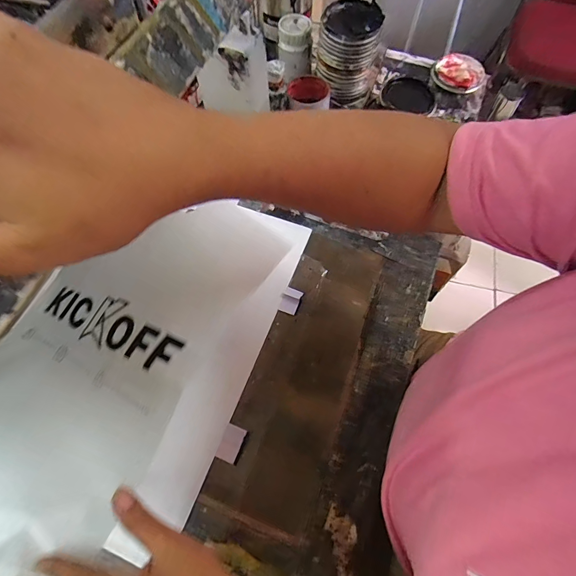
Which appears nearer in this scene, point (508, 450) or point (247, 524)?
point (508, 450)

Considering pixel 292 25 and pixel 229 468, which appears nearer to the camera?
pixel 229 468

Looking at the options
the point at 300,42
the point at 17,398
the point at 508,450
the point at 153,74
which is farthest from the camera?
the point at 300,42

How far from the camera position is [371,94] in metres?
0.717

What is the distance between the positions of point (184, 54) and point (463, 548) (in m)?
0.368

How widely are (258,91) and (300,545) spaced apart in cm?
61.3

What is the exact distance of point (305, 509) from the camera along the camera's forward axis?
0.450 metres

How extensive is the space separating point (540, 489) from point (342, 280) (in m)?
0.382

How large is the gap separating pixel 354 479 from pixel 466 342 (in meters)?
0.238

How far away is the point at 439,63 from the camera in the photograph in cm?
73.8

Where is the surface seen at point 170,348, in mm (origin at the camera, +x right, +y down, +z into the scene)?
(-126, 65, 390)

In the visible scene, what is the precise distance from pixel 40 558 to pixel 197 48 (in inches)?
16.48

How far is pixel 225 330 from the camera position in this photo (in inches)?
19.78

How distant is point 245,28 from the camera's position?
46.9cm

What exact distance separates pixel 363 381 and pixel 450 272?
0.294m

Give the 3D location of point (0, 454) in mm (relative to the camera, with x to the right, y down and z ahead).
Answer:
(-310, 179, 397)

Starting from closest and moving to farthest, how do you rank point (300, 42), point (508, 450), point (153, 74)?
point (153, 74)
point (508, 450)
point (300, 42)

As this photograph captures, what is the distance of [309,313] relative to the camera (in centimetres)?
55.2

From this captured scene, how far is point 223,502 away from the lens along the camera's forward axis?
0.450 metres

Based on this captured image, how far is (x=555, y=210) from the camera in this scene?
0.238 m

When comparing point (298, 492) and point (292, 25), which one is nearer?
point (298, 492)

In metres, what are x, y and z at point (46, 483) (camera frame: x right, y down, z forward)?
(-0.238, 0.193, 0.364)

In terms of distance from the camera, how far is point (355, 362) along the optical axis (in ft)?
1.707
